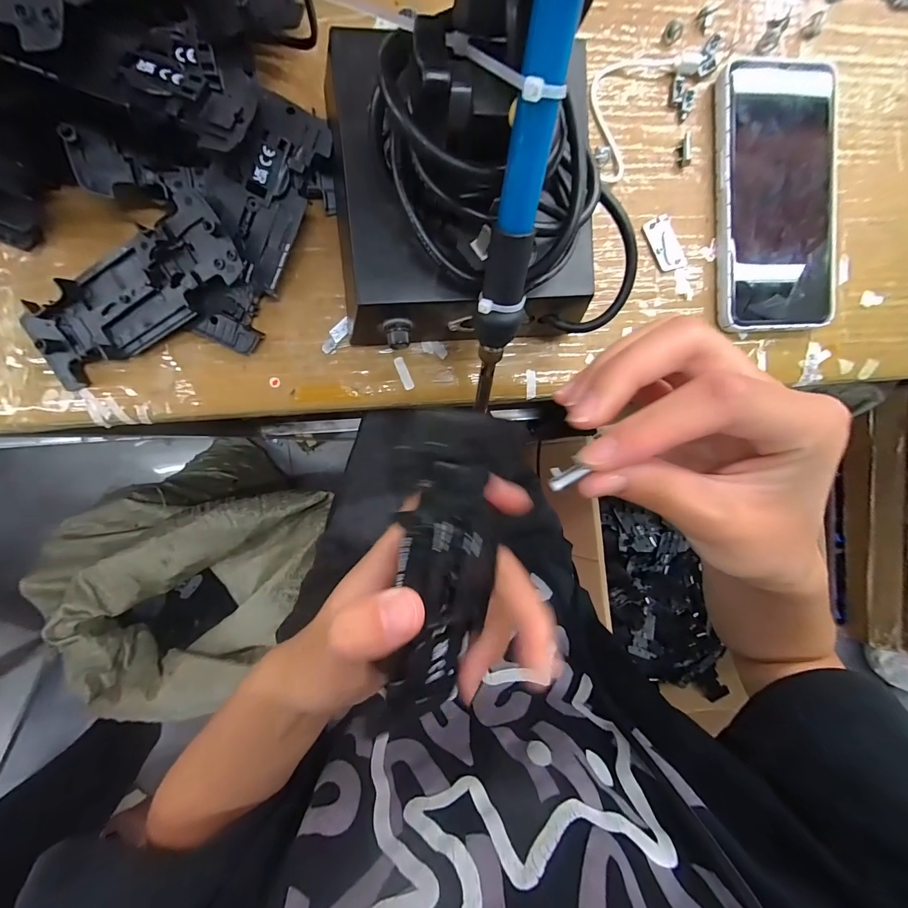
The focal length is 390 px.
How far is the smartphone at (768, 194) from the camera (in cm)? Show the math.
Opposite edges: (776, 60), (775, 329)
True span across the view ≈ 17.7 cm
Span in the image = sqrt((776 - 775)^2 + (329 - 60)^2) = 269 px
Depth = focal length * true span / span in the image = 390 * 17.7 / 269 = 25.7 cm
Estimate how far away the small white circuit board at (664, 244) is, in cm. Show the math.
Opposite edges: (653, 218), (676, 270)
True span across the view ≈ 3.6 cm
Span in the image = sqrt((676 - 653)^2 + (270 - 218)^2) = 57 px
Depth = focal length * true span / span in the image = 390 * 3.6 / 57 = 24.6 cm
